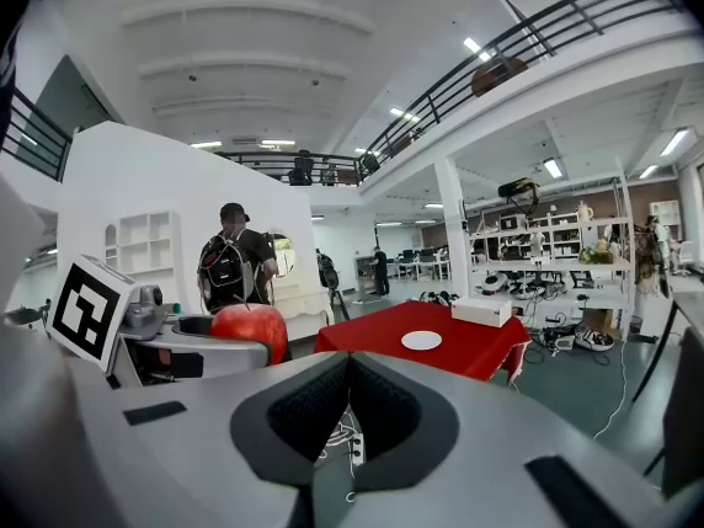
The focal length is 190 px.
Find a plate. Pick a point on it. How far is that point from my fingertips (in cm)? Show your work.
Where the fingertips would meet: at (343, 351), depth ≈ 10.7 cm
Plate: at (421, 340), depth ≈ 67.8 cm
Ahead = object depth − fingertip depth = 67.8 − 10.7 = 57.1 cm
Right of the fingertips ≈ 26.7 cm
Down from the fingertips ≈ 24.5 cm
Total distance = √(ahead² + right² + down²) = √(57.1² + 26.7² + 24.5²) = 67.6 cm
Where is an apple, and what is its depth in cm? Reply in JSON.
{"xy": [248, 326], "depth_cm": 17.1}
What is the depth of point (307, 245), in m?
2.487
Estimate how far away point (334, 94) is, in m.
4.243
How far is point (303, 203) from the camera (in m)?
2.509
